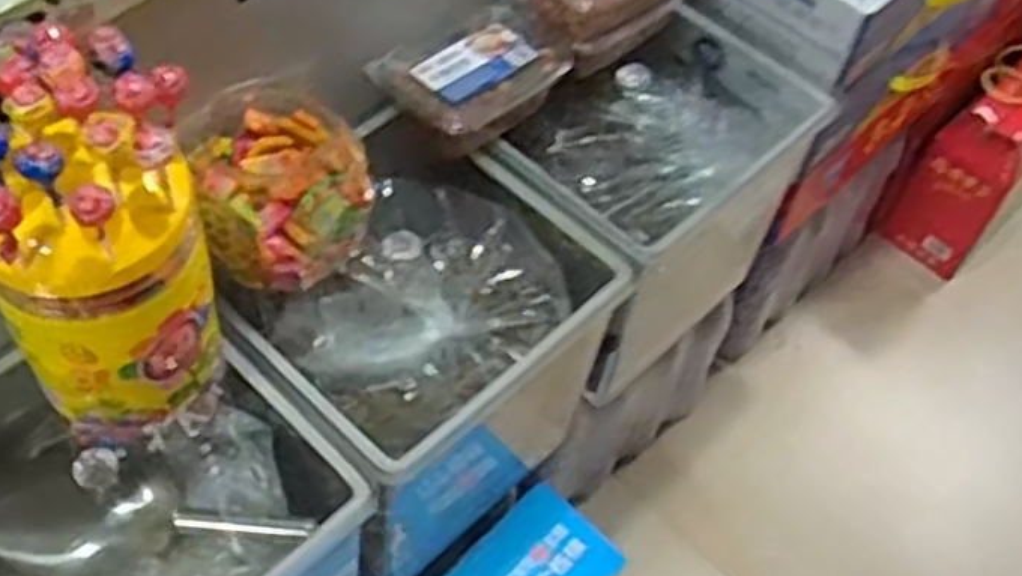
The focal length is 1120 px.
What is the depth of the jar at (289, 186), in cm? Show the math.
Opposite edges: (277, 80), (277, 292)
Physical size ≈ 16.8 cm
Size in pixels = 292 - 80 = 212 px
Distance = focal length × physical size / size in pixels = 1120 × 16.8 / 212 = 88.8 cm
